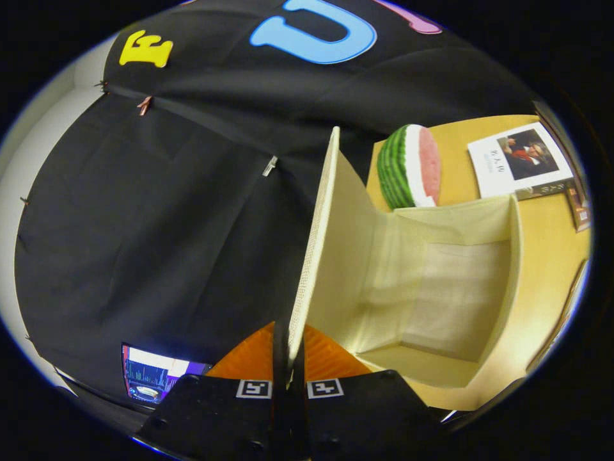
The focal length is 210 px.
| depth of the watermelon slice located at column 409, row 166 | 415 mm |
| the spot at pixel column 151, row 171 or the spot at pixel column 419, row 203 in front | the spot at pixel column 419, row 203 |
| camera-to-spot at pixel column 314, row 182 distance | 1079 mm |
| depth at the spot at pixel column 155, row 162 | 676 mm |
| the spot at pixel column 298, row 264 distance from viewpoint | 1060 mm |
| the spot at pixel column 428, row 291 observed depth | 377 mm |
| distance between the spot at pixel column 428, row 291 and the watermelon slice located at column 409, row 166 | 313 mm |
